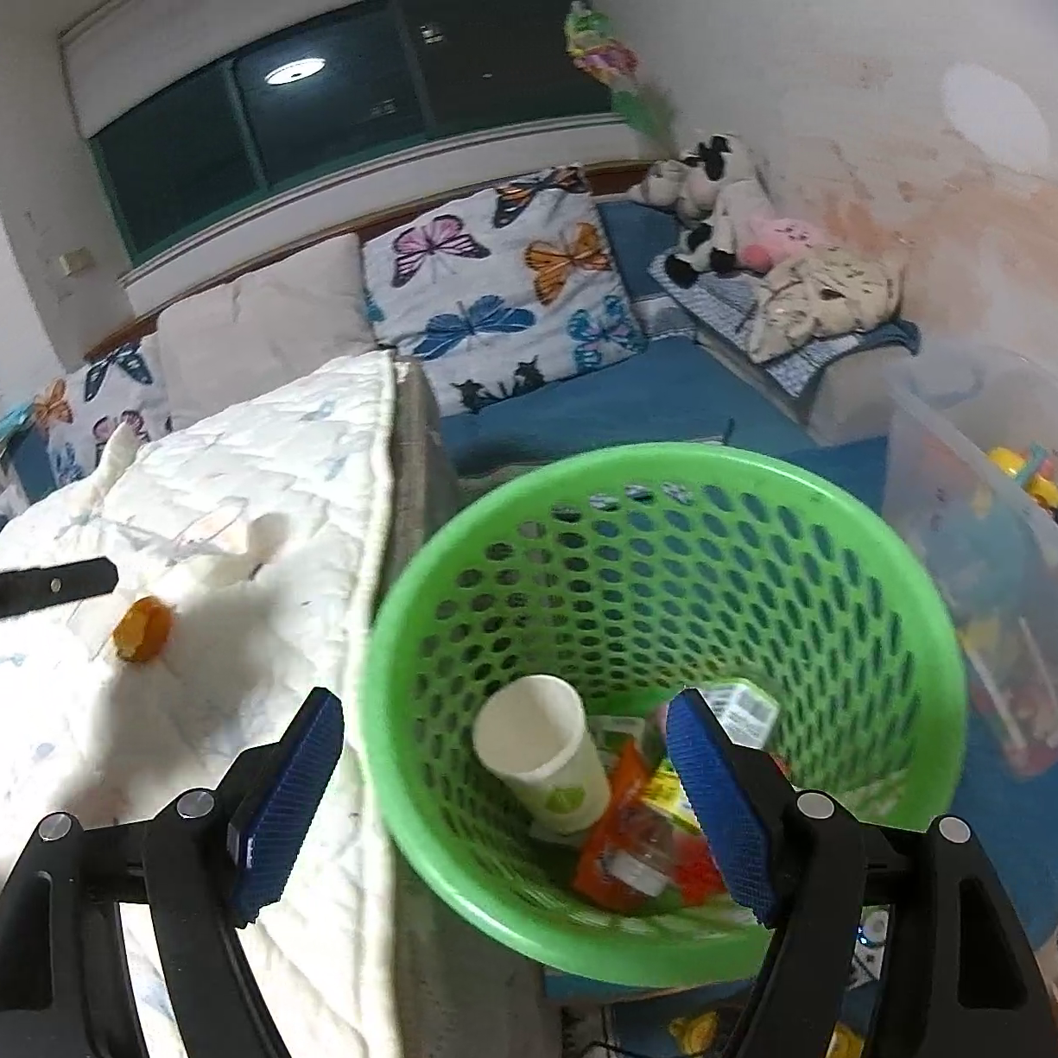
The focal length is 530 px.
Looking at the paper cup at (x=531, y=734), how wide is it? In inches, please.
2.3 in

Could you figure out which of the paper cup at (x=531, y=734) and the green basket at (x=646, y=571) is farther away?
the green basket

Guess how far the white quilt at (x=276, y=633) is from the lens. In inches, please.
10.5 in

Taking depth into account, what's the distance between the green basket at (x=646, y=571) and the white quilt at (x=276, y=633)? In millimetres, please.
234 mm

